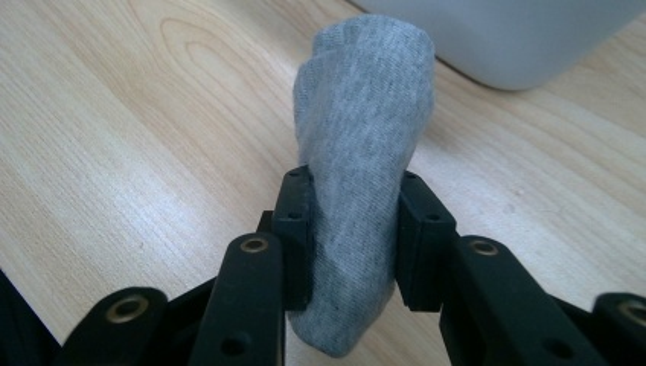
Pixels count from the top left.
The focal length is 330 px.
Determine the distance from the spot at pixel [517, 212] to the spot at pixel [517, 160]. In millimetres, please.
25 mm.

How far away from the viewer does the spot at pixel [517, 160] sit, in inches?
6.1 in.

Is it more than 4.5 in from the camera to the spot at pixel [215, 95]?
Yes.

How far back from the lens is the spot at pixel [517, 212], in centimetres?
15.0 cm.

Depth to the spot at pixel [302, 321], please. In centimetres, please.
8.3 cm.

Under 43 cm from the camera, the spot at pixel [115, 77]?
Yes.

